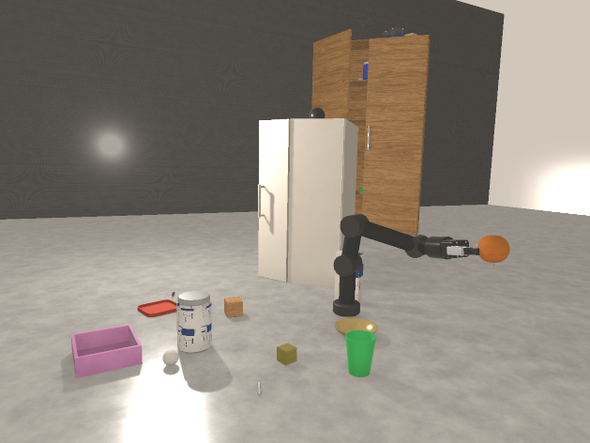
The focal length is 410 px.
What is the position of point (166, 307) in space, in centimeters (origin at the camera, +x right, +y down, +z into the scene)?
(-41.5, 27.8, 134.3)

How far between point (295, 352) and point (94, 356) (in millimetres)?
446

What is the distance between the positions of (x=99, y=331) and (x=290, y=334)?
489 millimetres

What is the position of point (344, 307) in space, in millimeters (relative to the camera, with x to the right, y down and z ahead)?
(156, 269, 1281)

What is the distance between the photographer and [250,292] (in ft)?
5.00

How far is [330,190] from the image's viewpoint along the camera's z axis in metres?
1.56

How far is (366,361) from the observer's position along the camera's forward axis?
0.91 meters

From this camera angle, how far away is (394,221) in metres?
2.91

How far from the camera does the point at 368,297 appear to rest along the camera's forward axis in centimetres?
147.7

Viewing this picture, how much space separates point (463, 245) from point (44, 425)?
41.55 inches

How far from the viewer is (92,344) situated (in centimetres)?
104.3

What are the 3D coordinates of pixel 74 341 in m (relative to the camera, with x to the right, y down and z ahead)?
(-0.518, 0.282, 0.983)

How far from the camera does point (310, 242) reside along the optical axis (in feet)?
5.27

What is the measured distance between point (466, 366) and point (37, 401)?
0.93 metres

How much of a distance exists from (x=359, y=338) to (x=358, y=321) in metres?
0.24

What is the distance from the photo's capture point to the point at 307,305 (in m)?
1.39

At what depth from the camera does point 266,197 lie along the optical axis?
167.2cm

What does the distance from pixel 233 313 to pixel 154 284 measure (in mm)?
484
